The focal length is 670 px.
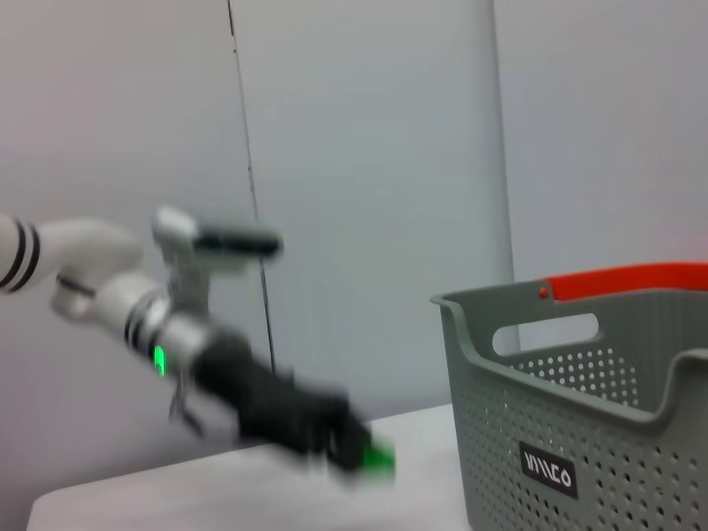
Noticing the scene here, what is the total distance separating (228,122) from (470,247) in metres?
0.373

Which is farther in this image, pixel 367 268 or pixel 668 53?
pixel 367 268

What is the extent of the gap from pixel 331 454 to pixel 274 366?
0.422 metres

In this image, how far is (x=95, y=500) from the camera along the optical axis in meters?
0.714

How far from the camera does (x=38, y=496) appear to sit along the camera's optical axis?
0.814m

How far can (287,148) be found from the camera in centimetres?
86.9

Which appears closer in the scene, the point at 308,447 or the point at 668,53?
the point at 308,447

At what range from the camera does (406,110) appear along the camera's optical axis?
0.904 metres

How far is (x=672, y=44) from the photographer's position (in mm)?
648

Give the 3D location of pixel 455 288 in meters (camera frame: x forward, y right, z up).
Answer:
(0.954, 0.135, -0.029)

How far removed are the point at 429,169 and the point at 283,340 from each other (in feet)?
1.006

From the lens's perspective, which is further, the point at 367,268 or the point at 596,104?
the point at 367,268

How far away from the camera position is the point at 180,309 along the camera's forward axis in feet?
1.827

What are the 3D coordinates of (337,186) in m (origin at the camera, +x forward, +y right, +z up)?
(0.893, -0.030, 0.109)

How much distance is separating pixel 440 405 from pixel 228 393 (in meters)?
0.527

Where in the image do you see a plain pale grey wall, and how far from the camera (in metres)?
(365, 166), 0.899 metres

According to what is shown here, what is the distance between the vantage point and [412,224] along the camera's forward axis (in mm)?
926

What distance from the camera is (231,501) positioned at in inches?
26.50
